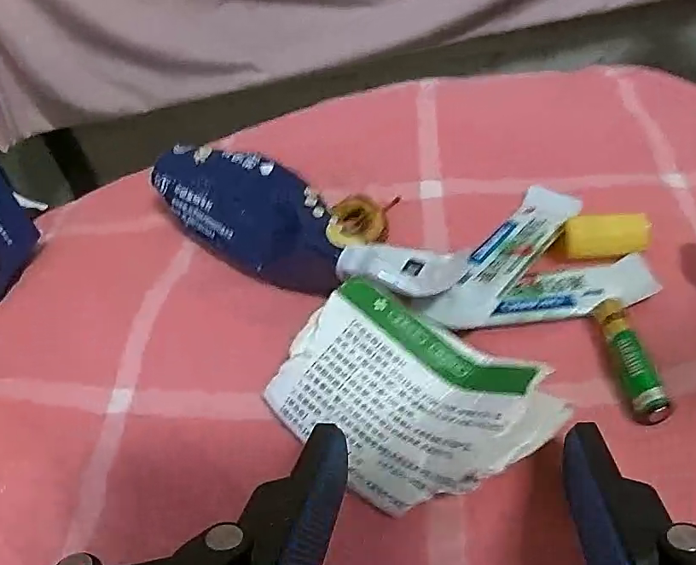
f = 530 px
Measure the straight-line distance from the crumpled green-and-white paper box at (405,403) to the spot at pixel (100,210). Use millimetres. Tell me briefly.
206 millimetres or so.
I'm trying to tell which is farther from the camera, the crumpled green-and-white paper box at (405,403) or the spot at pixel (617,249). Tell me briefly.
The spot at pixel (617,249), by depth.
Tell me how far into the scene the spot at pixel (100,210) sits, measured from the camera. Use millimetres. Answer in a sentence.
I'd say 255 millimetres.
